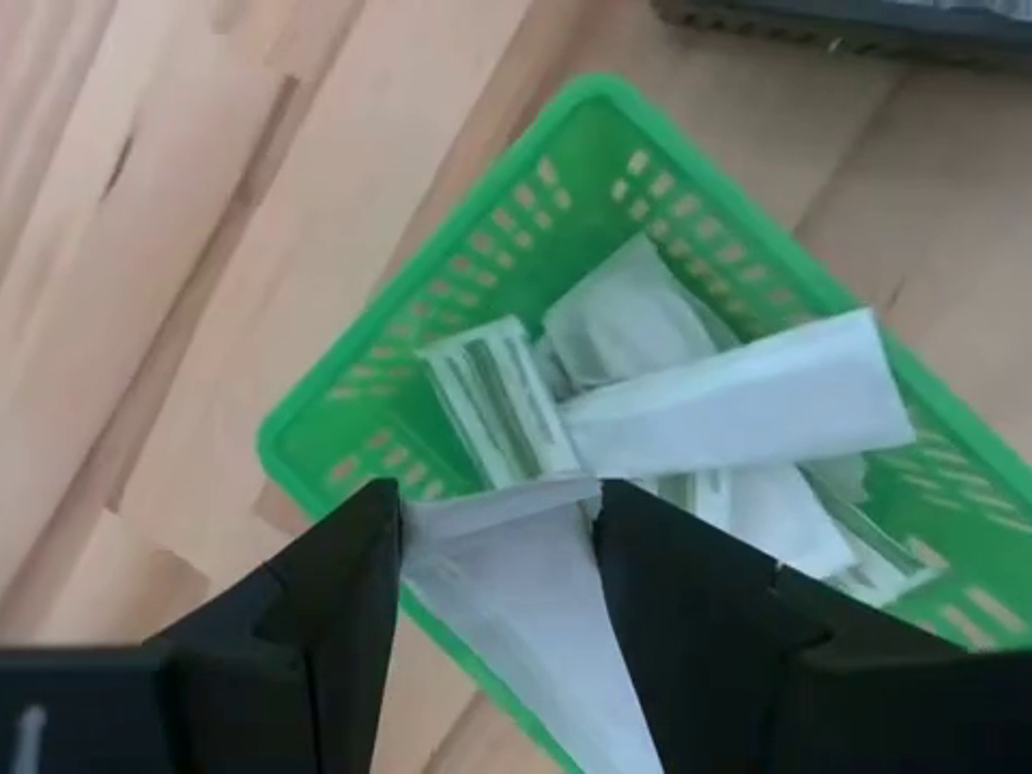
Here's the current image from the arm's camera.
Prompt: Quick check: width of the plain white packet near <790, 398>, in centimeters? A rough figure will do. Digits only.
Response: 3

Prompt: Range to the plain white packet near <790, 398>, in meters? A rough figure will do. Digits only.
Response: 0.14

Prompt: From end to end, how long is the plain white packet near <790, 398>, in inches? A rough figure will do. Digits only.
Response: 3

